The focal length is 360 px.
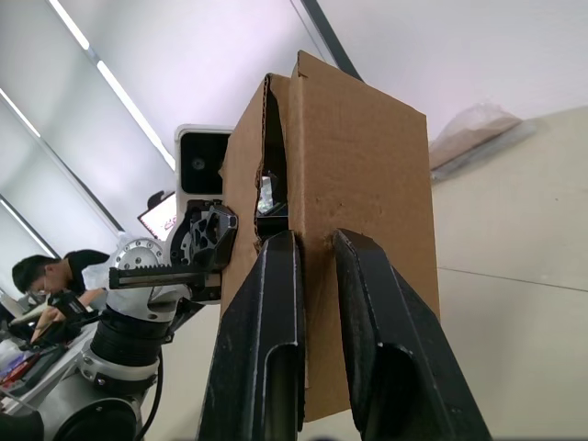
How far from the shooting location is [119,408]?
11.32 inches

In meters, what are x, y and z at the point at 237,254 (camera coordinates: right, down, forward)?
(-0.019, 0.016, 0.146)

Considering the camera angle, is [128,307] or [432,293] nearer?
[432,293]

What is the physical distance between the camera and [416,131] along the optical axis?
0.136m

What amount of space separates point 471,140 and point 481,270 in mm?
328

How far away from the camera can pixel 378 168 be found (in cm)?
12.0

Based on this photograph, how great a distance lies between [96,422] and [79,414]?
0.015 meters

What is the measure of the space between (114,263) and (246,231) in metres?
0.193

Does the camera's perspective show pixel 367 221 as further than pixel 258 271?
Yes

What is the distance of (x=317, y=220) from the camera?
3.96 inches

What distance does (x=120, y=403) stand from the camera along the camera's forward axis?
288mm

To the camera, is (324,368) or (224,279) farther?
(224,279)

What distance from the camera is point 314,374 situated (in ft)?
0.304

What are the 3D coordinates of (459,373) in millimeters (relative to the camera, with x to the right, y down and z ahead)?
(29, 26, 59)

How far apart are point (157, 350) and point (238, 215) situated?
22.6 cm

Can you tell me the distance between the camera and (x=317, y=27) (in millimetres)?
1045

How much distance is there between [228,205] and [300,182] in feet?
0.251

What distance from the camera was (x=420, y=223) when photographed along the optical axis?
0.429 ft

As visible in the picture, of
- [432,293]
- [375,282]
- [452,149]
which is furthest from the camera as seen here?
[452,149]

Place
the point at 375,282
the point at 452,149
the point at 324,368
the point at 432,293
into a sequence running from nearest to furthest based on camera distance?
the point at 375,282
the point at 324,368
the point at 432,293
the point at 452,149

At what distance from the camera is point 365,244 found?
8.2 centimetres

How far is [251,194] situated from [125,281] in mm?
91

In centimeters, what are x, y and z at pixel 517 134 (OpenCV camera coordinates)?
(39.6, -13.8, 59.6)
